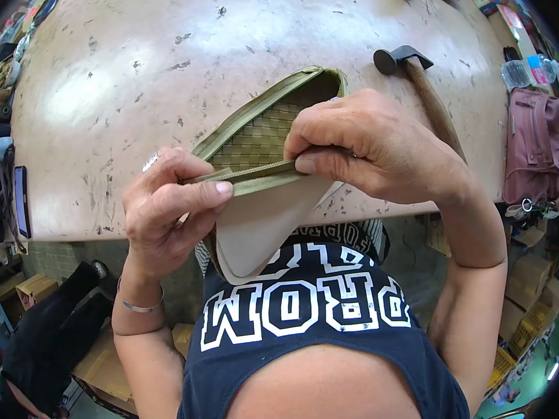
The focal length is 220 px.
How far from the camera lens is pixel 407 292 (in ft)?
3.771

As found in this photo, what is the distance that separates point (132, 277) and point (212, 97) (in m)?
0.203

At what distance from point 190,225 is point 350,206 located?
176 millimetres

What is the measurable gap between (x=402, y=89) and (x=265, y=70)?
17.3 cm

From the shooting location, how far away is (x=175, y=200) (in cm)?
9.6

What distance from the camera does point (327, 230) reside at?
311 mm

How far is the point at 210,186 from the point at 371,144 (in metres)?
0.088

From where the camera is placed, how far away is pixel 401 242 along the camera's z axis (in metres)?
1.061

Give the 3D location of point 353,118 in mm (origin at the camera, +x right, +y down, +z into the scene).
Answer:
(35, -43, 90)

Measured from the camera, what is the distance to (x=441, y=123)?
0.644 ft

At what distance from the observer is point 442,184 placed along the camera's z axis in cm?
9.3

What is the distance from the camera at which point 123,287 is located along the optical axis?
0.542 ft

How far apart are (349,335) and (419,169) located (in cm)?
14.9

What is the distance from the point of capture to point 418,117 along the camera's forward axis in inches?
8.50

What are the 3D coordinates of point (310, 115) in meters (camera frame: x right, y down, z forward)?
(0.016, -0.049, 0.103)

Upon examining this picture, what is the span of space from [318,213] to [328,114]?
148 mm

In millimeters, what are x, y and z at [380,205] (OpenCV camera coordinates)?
(120, -5, 236)

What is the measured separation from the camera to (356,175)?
0.112 metres
